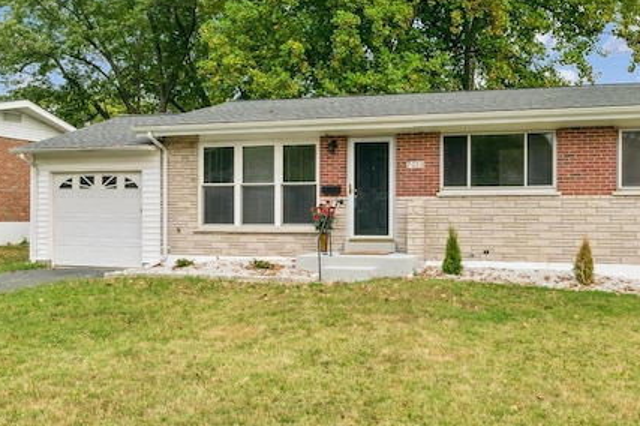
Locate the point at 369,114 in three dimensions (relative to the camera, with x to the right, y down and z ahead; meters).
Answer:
(0.95, -1.86, 10.77)

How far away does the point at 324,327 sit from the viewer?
21.1 feet

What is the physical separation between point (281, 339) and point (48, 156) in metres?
9.14

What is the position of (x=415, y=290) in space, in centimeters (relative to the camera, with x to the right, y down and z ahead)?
(142, 114, 830)

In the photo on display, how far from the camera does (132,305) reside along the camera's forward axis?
309 inches

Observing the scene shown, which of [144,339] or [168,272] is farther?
[168,272]

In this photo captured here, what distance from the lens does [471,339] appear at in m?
5.82

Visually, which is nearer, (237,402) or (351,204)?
(237,402)

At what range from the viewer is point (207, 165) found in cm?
1192

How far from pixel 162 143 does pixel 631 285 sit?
9.28m

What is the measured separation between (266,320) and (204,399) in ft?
8.07

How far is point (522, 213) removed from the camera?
32.5ft

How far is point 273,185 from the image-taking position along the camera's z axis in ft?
37.8

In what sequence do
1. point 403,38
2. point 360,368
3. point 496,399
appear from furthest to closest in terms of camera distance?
point 403,38 > point 360,368 > point 496,399

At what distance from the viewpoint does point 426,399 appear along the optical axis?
4.25 metres

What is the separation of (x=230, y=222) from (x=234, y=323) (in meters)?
5.20

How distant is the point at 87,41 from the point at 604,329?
82.8ft

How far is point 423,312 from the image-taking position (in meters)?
6.97

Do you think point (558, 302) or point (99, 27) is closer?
point (558, 302)

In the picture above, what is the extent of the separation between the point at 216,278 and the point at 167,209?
2.81m

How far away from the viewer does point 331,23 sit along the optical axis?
63.0ft

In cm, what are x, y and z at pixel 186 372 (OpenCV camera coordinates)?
(-115, 139, 508)

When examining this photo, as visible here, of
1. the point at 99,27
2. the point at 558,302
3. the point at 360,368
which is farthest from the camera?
the point at 99,27
